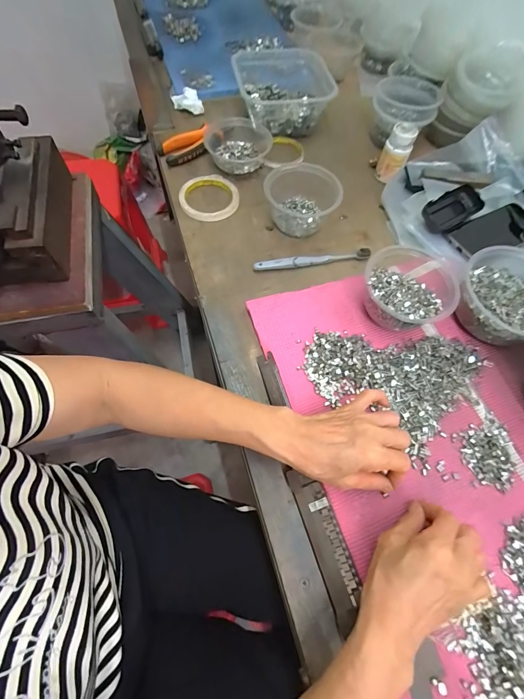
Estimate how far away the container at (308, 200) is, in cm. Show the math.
Opposite edges: (264, 195), (343, 195)
Actual size across the view ≈ 12.4 cm
Size in pixels = 343 - 264 = 79 px
Focal length ≈ 320 px
Distance from the camera = focal length · actual size / size in pixels = 320 · 12.4 / 79 = 50.2 cm
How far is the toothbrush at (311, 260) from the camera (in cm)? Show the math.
Opposite edges: (253, 268), (371, 253)
Actual size across the view ≈ 17.9 cm
Size in pixels = √((371 - 253)² + (268 - 253)²) = 119 px
Distance from the camera = focal length · actual size / size in pixels = 320 · 17.9 / 119 = 48.1 cm
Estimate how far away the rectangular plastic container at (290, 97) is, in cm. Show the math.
Opposite edges: (239, 91), (337, 91)
Actual size across the view ≈ 18.9 cm
Size in pixels = 337 - 239 = 98 px
Distance from the camera = focal length · actual size / size in pixels = 320 · 18.9 / 98 = 61.7 cm
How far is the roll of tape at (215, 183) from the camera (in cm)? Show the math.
Opposite edges: (178, 198), (239, 198)
Actual size across the view ≈ 10.2 cm
Size in pixels = 239 - 178 = 61 px
Distance from the camera = focal length · actual size / size in pixels = 320 · 10.2 / 61 = 53.5 cm
